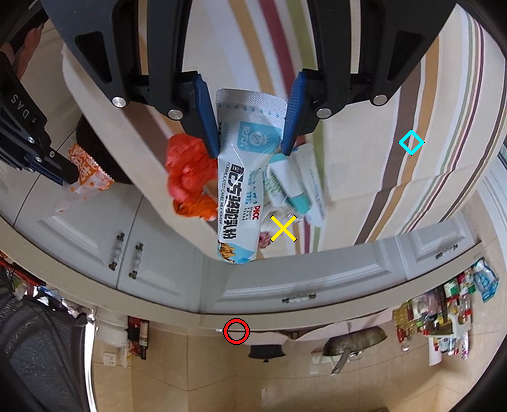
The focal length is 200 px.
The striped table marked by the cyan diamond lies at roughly 182 mm from the camera.
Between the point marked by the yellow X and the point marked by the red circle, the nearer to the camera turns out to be the point marked by the yellow X.
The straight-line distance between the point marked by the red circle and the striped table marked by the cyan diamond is 775 mm.
